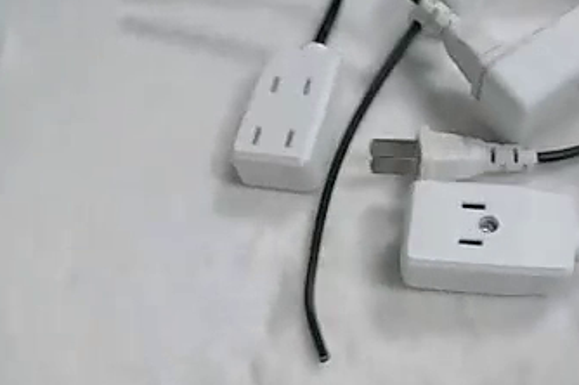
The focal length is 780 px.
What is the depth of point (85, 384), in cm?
26.4
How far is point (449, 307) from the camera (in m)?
0.244
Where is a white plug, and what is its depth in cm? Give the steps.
Position in the image: (283, 148)
Endpoints: (280, 187), (289, 49)
Apparent size = √((289 − 280)² + (187 − 49)²) = 138 px
Actual size ≈ 5.1 cm
Depth = focal length × actual size / apparent size = 780 × 5.1 / 138 = 28.8 cm
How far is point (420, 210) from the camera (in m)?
0.238
